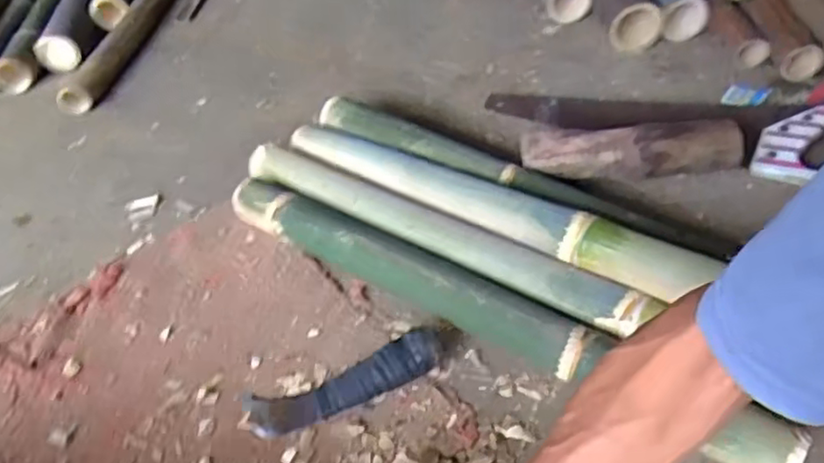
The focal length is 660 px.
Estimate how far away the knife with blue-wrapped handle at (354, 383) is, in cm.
66.2
